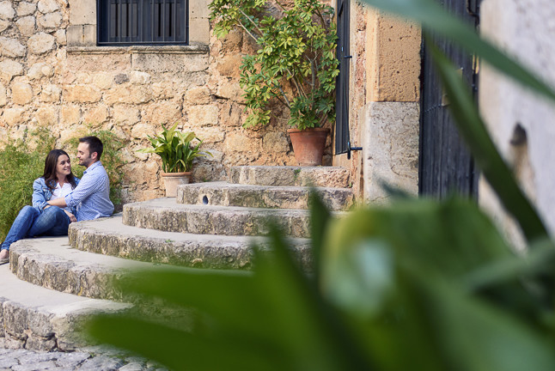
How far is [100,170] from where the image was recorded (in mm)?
5808

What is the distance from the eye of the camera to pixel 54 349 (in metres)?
3.24

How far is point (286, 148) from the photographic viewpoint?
6.76 meters

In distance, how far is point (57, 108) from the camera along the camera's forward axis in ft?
22.7

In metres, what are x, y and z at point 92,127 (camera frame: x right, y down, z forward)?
(-2.03, -0.64, 6.90)

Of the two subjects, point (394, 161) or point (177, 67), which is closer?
point (394, 161)

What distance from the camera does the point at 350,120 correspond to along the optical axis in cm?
493

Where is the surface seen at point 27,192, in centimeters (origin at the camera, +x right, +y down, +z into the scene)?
(-257, 8, 644)

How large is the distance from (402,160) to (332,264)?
338 cm

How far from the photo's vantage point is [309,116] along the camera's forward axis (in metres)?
6.30

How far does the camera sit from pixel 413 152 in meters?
3.66

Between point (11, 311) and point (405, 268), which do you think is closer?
point (405, 268)

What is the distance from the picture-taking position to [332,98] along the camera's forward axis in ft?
20.7

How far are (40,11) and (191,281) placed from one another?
734 cm

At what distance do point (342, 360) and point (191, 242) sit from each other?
3569 millimetres

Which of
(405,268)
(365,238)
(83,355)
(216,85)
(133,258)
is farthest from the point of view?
(216,85)

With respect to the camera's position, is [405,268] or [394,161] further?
[394,161]

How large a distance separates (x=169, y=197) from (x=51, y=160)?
1202 mm

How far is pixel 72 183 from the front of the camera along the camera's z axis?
19.7ft

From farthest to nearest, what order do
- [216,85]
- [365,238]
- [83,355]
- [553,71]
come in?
[216,85]
[83,355]
[553,71]
[365,238]

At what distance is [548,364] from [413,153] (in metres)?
3.46

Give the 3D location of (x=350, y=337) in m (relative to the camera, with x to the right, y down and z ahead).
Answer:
(0.03, 0.06, 0.27)

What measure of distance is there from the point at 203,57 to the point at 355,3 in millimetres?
2659
